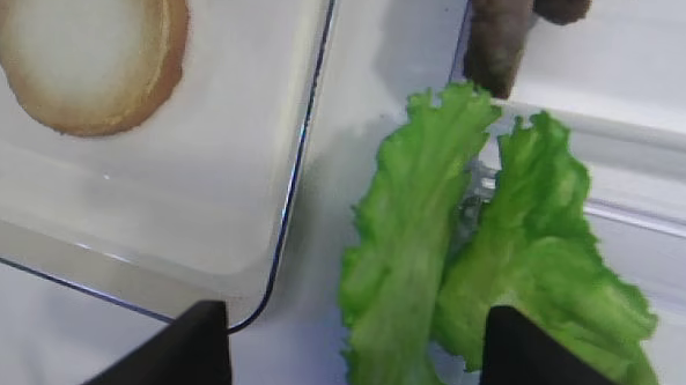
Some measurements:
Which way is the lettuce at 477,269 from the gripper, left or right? Right.
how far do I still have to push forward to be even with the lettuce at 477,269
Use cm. 5.3 centimeters.
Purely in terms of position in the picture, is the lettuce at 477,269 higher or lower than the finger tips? Higher.
